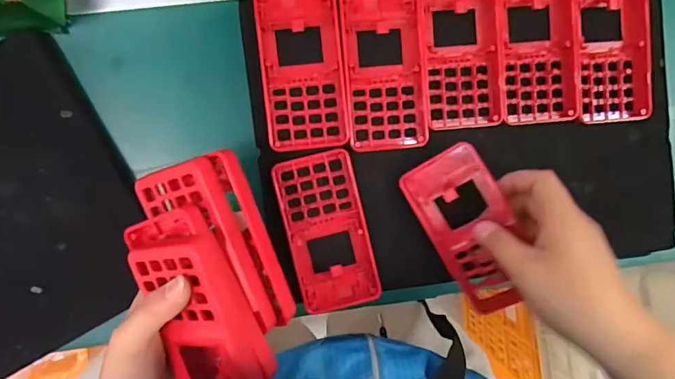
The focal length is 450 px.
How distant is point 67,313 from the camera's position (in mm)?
398

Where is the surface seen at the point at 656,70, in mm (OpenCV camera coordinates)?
(267, -100, 384)

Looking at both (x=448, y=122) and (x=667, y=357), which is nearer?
(x=667, y=357)

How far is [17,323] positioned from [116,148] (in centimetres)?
17.4

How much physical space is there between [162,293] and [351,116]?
0.624 feet

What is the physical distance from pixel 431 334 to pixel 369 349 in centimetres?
15.0

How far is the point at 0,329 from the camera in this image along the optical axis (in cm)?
38.8

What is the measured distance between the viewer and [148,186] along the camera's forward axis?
11.37 inches

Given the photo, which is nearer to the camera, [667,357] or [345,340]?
[667,357]

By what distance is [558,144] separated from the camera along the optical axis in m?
0.379

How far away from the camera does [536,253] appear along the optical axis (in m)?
0.298

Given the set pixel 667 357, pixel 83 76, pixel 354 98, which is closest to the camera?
pixel 667 357

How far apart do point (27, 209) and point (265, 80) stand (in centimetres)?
23.4

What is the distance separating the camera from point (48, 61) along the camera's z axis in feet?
1.228

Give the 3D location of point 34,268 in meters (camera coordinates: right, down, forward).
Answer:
(-0.263, 0.068, 0.384)

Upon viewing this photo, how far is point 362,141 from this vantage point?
35.7 centimetres

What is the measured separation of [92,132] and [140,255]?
0.183 m

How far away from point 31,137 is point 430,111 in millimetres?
335

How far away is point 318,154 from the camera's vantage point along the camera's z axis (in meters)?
0.351

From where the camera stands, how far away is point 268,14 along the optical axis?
0.342 m

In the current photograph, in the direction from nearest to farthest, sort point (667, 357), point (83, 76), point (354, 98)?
point (667, 357) → point (354, 98) → point (83, 76)

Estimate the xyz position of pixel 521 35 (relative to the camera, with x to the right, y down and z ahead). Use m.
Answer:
(0.151, -0.127, 0.372)

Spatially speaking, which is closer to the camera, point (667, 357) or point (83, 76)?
point (667, 357)
